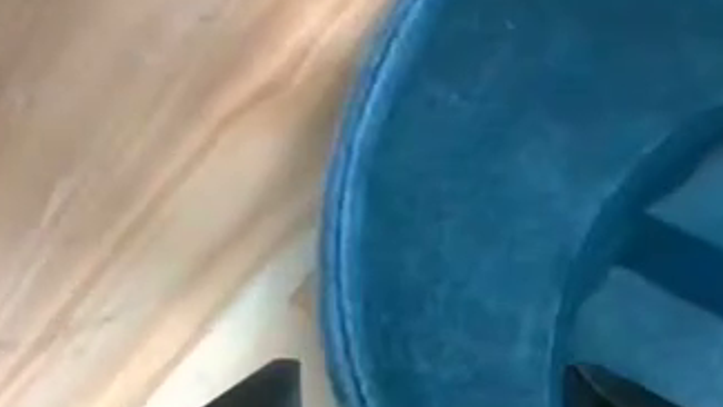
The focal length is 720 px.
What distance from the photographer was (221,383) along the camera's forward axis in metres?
0.157

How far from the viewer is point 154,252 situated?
13.3cm

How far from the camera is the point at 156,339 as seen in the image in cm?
14.2

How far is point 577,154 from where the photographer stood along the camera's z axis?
0.158 meters

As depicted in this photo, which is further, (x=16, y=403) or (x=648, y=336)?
(x=648, y=336)

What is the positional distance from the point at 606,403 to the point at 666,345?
12.5 cm

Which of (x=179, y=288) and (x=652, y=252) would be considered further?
(x=652, y=252)

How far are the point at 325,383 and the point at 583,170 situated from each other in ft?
0.262

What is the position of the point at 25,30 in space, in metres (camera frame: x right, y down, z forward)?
(-0.047, -0.024, 0.104)

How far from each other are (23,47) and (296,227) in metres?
0.062

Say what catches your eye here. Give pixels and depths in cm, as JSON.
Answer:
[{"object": "blue hat", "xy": [695, 201], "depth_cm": 19.0}]

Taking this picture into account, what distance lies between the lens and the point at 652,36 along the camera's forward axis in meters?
0.156

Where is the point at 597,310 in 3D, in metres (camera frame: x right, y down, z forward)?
(0.062, 0.028, 0.187)

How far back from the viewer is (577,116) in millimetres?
155

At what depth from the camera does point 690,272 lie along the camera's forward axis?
194 millimetres

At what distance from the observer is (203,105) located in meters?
0.125

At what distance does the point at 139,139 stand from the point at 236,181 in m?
0.021
